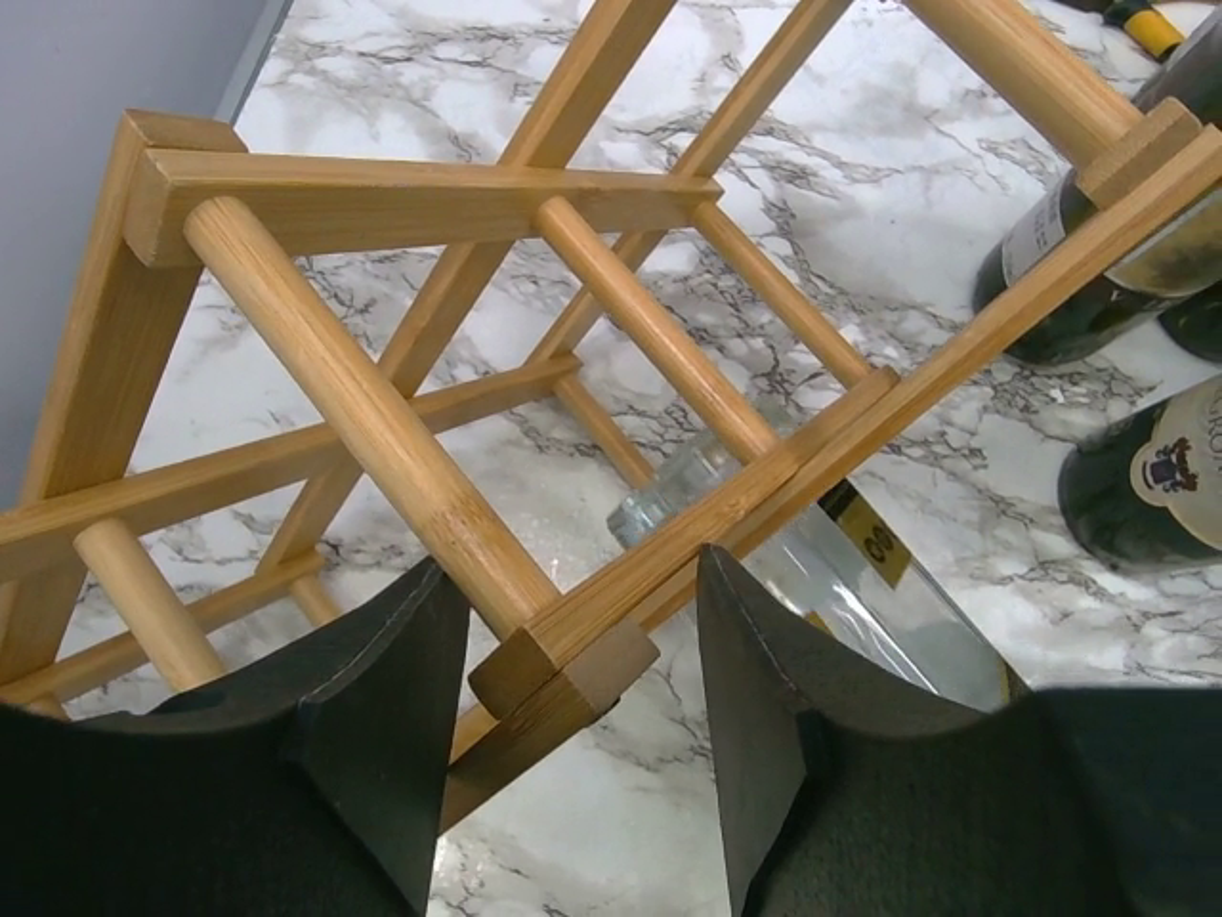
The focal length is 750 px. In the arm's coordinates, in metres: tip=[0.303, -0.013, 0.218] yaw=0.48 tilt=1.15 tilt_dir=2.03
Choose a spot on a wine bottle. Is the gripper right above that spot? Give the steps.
Wine bottle: at (1190, 323)
Where the gripper would land: (580, 631)
Offset right in the picture ≈ 0.311 m
Offset up in the picture ≈ 0.153 m
Picture right, in the arm's axes = (cos(yaw), sin(yaw)) = (cos(0.48), sin(0.48)) = (0.887, 0.462)
Picture up, in the arm's axes = (-sin(yaw), cos(yaw)) = (-0.462, 0.887)
Move = offset right × picture right + offset up × picture up = 0.311 × (0.887, 0.462) + 0.153 × (-0.462, 0.887) = (0.205, 0.279) m
New position = tip + move = (0.303, -0.013) + (0.205, 0.279) = (0.508, 0.266) m
Length of the move = √(0.205² + 0.279²) = 0.346 m
Lined up (within 0.02 m)? 0.346 ≥ 0.02, so no
